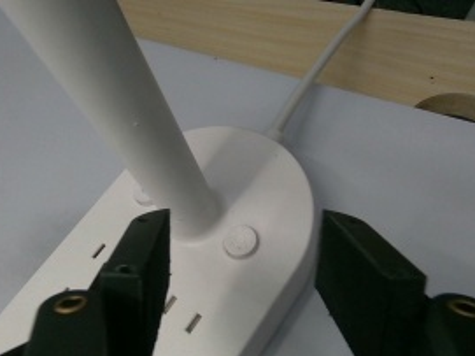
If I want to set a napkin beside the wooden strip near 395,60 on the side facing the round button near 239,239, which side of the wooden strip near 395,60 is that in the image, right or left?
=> left
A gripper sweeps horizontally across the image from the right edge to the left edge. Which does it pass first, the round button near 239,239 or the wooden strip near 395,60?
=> the wooden strip
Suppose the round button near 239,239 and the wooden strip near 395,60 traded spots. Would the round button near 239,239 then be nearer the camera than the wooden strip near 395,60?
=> no
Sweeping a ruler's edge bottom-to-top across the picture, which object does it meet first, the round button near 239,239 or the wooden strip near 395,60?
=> the round button
